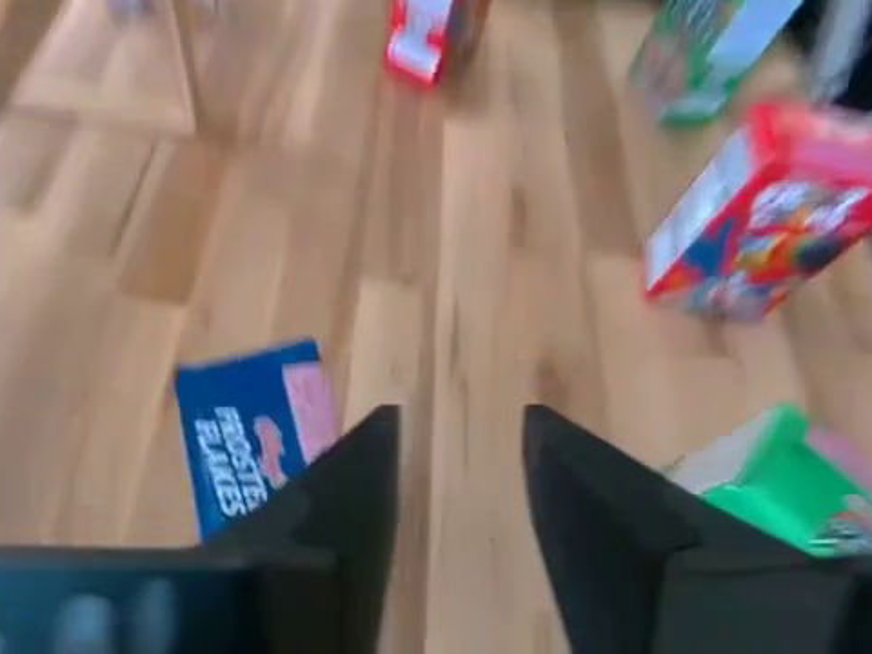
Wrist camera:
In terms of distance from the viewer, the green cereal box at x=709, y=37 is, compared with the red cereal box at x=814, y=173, farther.
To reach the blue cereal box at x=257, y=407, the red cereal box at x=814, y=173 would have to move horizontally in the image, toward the left.
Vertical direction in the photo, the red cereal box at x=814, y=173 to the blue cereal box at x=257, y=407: down.
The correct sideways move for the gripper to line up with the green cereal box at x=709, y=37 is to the right.
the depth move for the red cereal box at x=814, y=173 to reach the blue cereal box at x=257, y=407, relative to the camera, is closer
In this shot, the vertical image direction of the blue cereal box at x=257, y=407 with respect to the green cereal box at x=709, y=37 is down.
